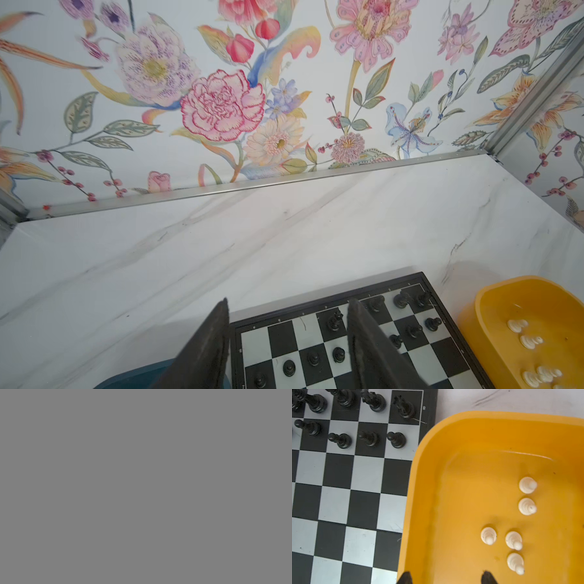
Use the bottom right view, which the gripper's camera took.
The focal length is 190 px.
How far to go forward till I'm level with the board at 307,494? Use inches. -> It's 5.0 in.
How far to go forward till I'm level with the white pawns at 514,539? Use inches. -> It's 3.0 in.
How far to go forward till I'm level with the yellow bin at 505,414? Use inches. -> It's 3.4 in.
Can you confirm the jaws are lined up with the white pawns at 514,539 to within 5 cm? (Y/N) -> N
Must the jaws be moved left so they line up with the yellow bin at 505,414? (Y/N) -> N
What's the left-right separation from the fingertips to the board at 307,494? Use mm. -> Looks like 155 mm left.
